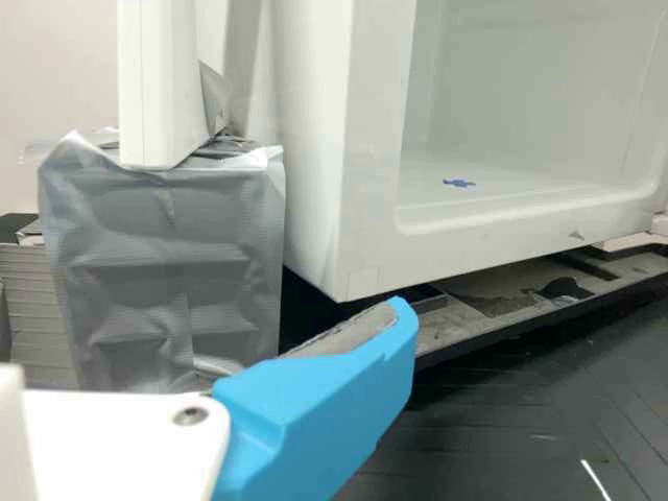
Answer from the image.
Q: Which object, the spot at column 123, row 214 or the spot at column 540, row 17, has more distance to the camera?
A: The spot at column 540, row 17
Q: Need depth of the spot at column 453, row 433 from the camera. Report lengths in cm.
A: 20.8 centimetres
Q: How far is the spot at column 106, row 136 from where the picture was taken? Report lengths in cm.
A: 20.1 centimetres
Q: Depth comparison between the spot at column 407, row 282 and the spot at column 581, row 454: which is farther?
A: The spot at column 407, row 282
Q: The spot at column 581, row 454 from the spot at column 540, row 17, distance? Report lengths in cm.
A: 42.8 centimetres
Q: distance from camera to the spot at column 430, row 165? Report lengths in cm.
A: 46.4 centimetres
Q: Give the 3D distance separating the spot at column 453, row 433 and the spot at column 430, row 165. Report lengths in cm.
A: 31.0 centimetres
